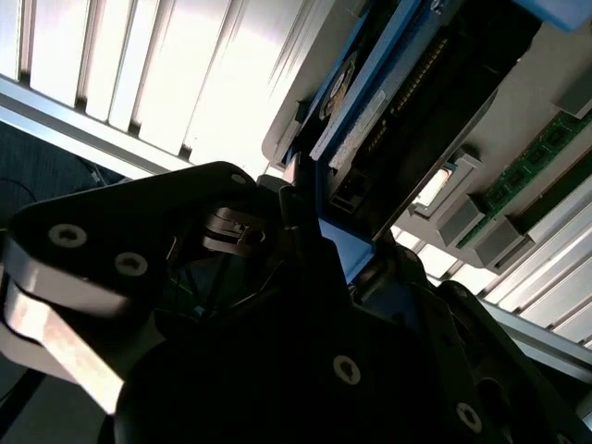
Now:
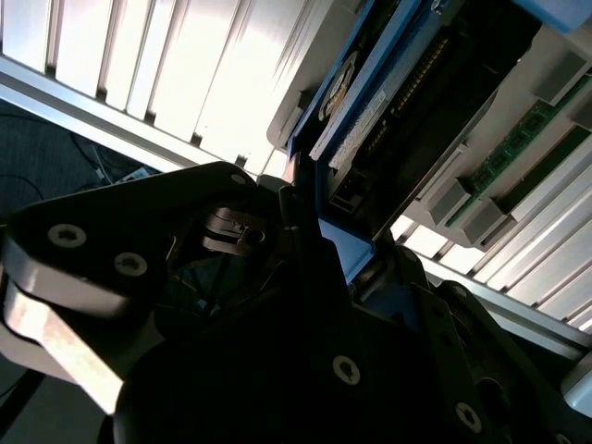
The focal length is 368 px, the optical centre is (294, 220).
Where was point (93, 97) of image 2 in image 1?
[72, 107]
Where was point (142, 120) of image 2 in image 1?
[126, 132]
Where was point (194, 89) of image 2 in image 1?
[182, 97]
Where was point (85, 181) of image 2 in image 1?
[81, 185]
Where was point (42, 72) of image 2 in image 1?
[15, 80]
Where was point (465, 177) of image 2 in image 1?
[478, 193]
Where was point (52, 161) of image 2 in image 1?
[46, 164]
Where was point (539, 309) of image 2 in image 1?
[554, 331]
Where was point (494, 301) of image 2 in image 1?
[506, 322]
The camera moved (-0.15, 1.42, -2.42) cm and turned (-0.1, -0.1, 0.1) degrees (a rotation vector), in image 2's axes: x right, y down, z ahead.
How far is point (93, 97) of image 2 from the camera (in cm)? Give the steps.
In image 1: (72, 107)
Lens distortion: small
Without the rotation = (72, 107) rotated by (0.1, 0.1, -0.1) degrees = (73, 107)
Parallax in x = 73 - 93 = -20 px
Pixels from centre = 73 - 294 = -221 px
Depth = (focal length · move right - pixels from centre · move ahead) / parallax = (368 · (-0.15) - (-221) · (-2.42)) / (-20) = (-55.2 - 534.82) / (-20) = -590.02 / (-20) = 29.5 cm
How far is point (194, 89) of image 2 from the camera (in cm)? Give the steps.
In image 1: (182, 97)
Lens distortion: small
Without the rotation = (182, 97) rotated by (0.1, 0.1, -0.1) degrees = (182, 97)
Parallax in x = 182 - 194 = -12 px
Pixels from centre = 182 - 294 = -112 px
Depth = (focal length · move right - pixels from centre · move ahead) / parallax = (368 · (-0.15) - (-112) · (-2.42)) / (-12) = (-55.2 - 271.04) / (-12) = -326.24 / (-12) = 27.2 cm
